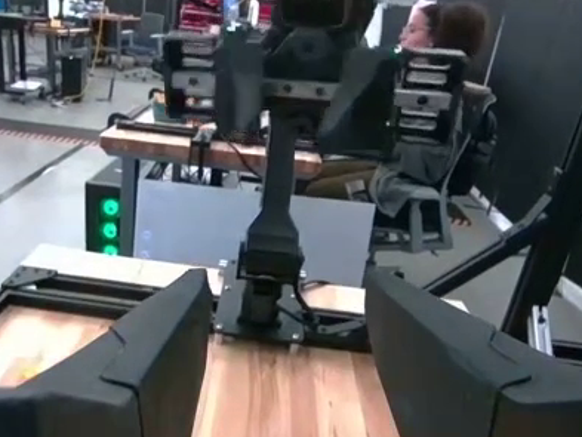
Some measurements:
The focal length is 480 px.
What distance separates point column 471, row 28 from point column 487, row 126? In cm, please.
That's roughly 47.6 centimeters.
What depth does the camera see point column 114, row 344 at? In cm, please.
Somewhere near 6.8 centimeters.
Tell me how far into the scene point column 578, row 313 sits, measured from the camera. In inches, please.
About 108.1 inches.
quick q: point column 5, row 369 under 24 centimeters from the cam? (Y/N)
N.
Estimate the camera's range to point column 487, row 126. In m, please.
Maybe 2.156 meters.
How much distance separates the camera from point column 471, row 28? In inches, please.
72.6 inches from the camera.
